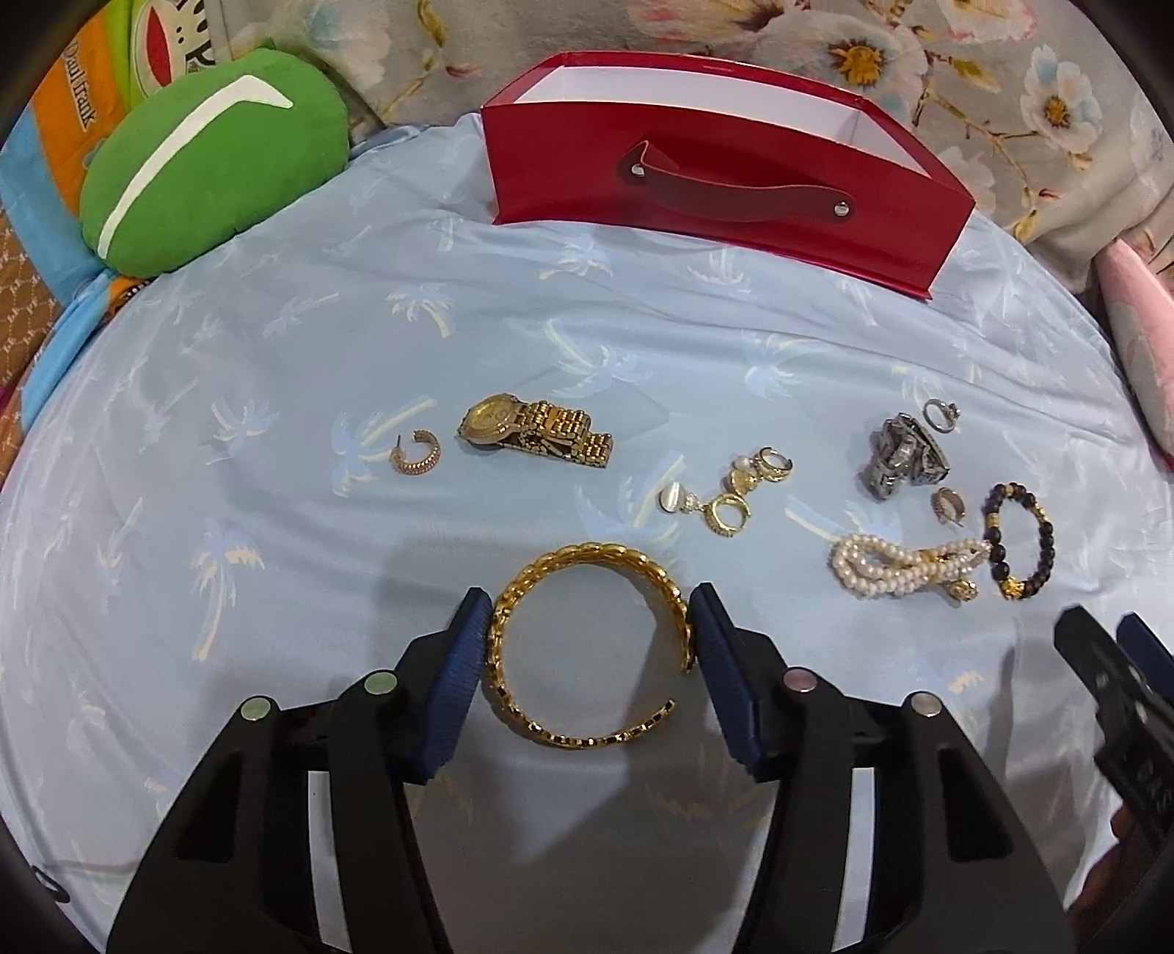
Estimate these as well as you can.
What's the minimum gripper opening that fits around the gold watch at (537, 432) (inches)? Maybe 0.7 inches.
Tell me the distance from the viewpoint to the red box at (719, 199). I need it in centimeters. I'd estimate 20.4 centimeters.
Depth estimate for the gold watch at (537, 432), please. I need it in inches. Its depth is about 6.0 inches.
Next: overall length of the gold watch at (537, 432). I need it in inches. 2.2 inches.
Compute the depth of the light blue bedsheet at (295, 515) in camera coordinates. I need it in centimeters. The camera is 14.0 centimeters from the light blue bedsheet at (295, 515).
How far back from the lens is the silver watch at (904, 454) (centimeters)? 14.2 centimeters.
